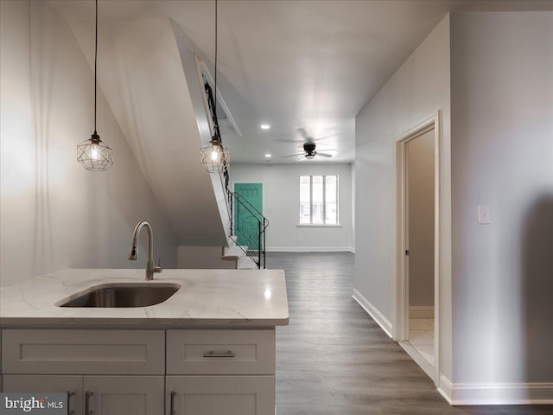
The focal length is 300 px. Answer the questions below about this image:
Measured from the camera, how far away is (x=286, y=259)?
8.12 m

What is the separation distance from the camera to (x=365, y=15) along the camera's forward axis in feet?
7.22

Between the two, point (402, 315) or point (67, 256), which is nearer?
point (67, 256)

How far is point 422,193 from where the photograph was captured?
3953mm

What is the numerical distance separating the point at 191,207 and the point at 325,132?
300 centimetres

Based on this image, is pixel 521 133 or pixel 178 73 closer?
pixel 521 133

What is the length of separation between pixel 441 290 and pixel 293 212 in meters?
7.45

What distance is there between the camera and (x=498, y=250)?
6.88 feet

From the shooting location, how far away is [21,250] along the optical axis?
1.83 m

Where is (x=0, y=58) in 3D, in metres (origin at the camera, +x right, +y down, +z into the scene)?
(-1.56, -0.84, 1.68)

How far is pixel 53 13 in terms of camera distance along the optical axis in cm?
213

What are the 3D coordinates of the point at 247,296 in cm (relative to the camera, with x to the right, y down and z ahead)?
(-14, 45, 149)

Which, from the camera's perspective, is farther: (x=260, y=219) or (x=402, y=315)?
(x=260, y=219)

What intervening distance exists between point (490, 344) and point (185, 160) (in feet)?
10.3

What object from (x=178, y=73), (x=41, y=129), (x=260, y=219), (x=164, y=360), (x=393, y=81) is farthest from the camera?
(x=260, y=219)

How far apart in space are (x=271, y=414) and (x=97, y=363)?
0.74 m

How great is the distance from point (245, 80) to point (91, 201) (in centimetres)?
198

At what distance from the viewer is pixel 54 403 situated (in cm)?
121

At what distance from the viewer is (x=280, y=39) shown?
8.19 ft

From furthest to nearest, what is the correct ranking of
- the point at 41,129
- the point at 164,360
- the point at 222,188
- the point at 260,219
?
the point at 260,219 > the point at 222,188 > the point at 41,129 > the point at 164,360

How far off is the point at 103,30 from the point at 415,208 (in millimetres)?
3850

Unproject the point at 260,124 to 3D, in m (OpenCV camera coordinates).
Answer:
(-0.27, -1.40, 5.02)

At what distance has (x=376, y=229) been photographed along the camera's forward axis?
11.9 ft
